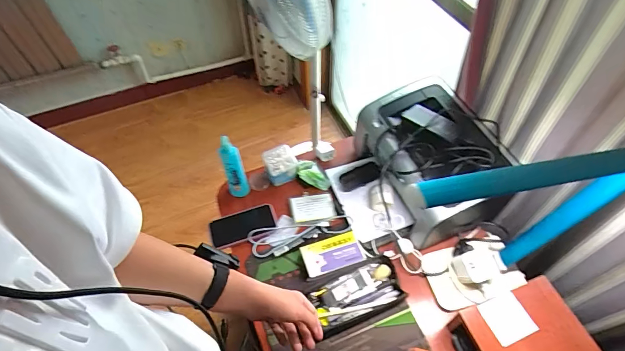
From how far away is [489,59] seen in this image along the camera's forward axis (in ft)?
2.508

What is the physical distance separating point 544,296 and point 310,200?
53.3cm

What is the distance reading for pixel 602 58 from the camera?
1.712ft

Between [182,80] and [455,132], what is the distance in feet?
5.806

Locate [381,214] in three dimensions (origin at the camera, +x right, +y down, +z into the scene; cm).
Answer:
(16.2, 9.3, 85.2)

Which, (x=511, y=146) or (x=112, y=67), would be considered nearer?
(x=511, y=146)

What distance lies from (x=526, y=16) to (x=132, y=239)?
0.713 metres

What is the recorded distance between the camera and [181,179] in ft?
5.865

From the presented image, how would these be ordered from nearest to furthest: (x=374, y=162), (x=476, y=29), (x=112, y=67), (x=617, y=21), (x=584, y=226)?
(x=617, y=21) → (x=584, y=226) → (x=476, y=29) → (x=374, y=162) → (x=112, y=67)

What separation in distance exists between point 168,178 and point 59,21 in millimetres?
826

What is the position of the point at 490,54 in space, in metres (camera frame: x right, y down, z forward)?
(0.370, -0.253, 0.752)

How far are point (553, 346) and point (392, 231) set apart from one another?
1.170 ft

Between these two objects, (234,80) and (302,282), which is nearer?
(302,282)

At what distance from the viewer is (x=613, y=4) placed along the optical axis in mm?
473

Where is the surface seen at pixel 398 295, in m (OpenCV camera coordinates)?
(0.179, 0.249, 0.750)

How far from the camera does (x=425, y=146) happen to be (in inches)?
30.66

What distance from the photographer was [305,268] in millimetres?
812

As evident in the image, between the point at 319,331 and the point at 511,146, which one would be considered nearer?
the point at 319,331

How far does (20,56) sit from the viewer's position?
165.1cm

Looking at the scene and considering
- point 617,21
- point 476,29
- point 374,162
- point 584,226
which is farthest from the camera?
point 374,162

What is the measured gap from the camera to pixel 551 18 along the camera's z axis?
57.5 cm

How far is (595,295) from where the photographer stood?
689 mm

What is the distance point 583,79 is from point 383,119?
383 mm
